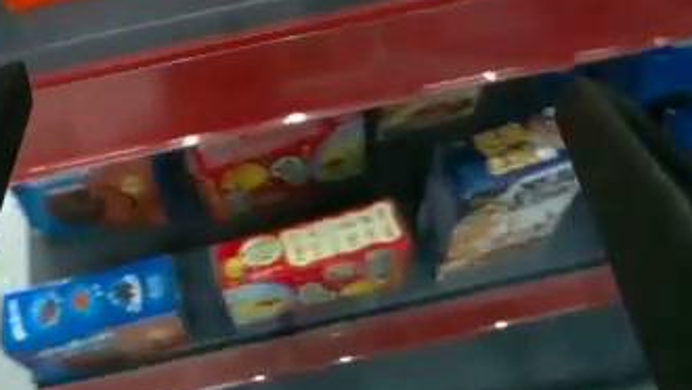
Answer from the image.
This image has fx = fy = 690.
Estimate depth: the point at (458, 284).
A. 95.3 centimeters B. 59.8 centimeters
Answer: B.
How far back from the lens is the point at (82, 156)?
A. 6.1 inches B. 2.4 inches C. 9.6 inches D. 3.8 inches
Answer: C.
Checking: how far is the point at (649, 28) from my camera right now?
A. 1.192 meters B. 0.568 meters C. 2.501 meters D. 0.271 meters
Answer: D.
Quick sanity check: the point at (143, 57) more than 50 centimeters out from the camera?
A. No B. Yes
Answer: A.
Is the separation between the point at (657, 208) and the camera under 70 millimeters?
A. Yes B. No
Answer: B.
